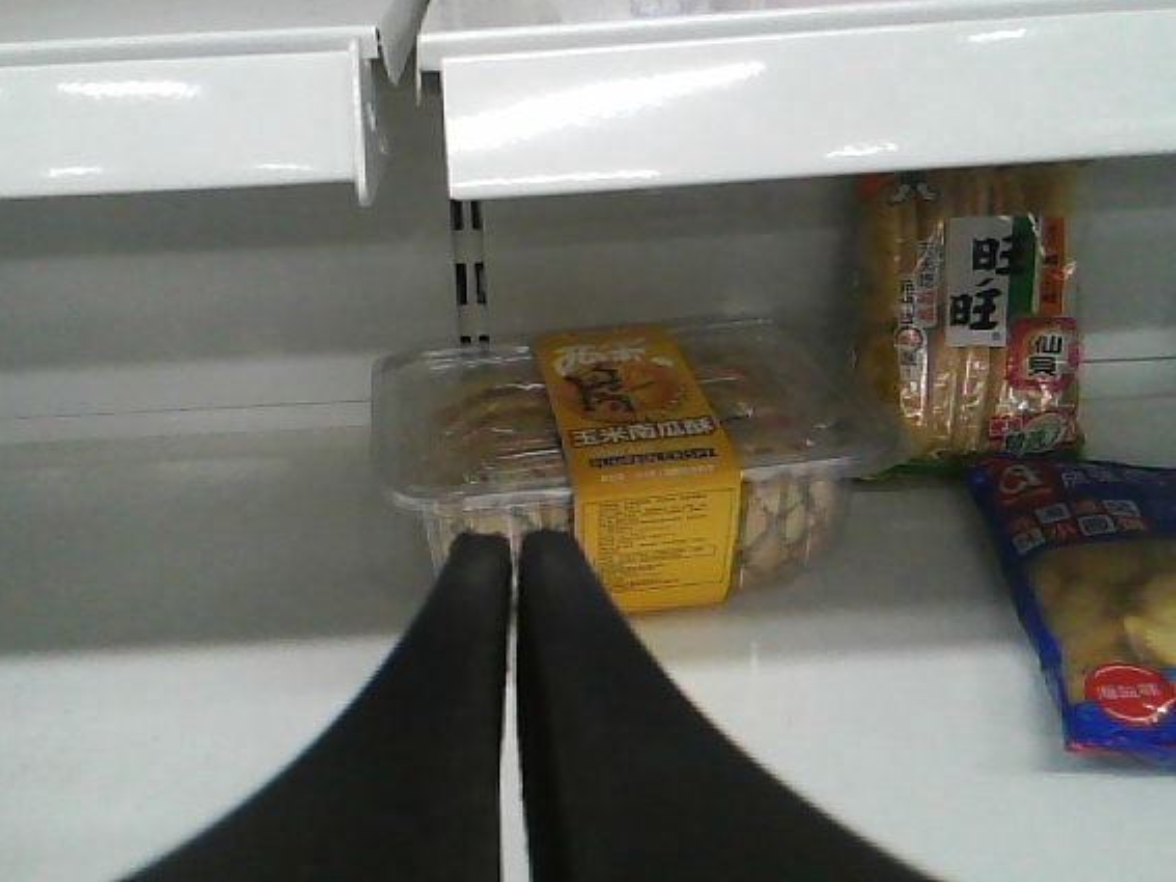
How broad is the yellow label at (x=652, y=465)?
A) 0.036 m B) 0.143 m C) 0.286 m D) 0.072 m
D) 0.072 m
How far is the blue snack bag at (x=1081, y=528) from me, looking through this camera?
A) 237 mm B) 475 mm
B) 475 mm
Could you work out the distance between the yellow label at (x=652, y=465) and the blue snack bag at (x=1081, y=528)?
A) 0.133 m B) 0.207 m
B) 0.207 m
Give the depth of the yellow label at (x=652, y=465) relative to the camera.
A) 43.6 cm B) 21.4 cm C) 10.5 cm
A) 43.6 cm
